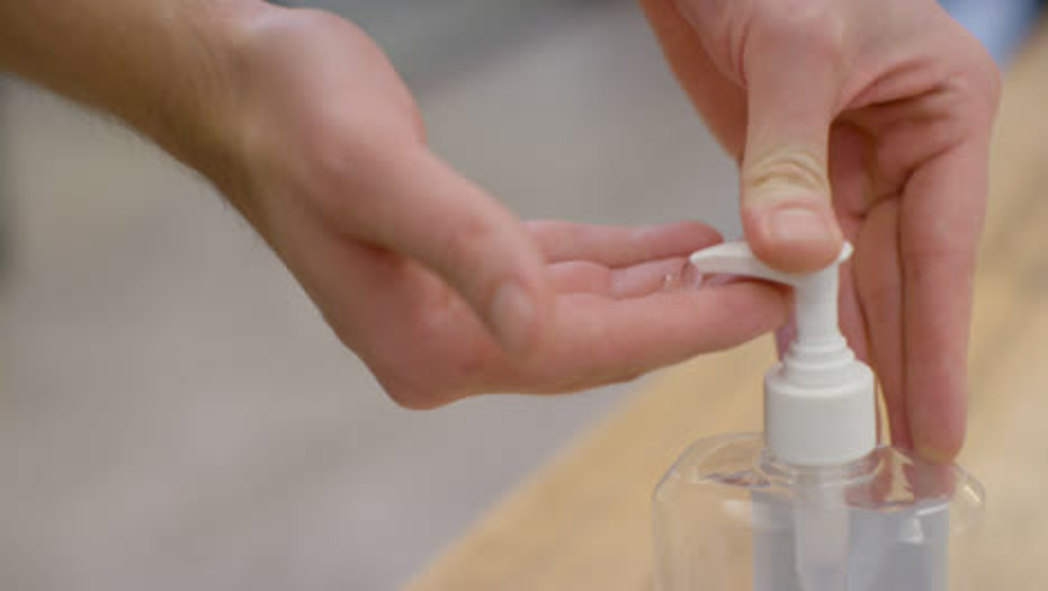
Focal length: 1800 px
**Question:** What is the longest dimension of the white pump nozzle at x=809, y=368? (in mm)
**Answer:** 60 mm

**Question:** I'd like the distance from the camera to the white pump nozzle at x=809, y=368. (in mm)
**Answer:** 448 mm

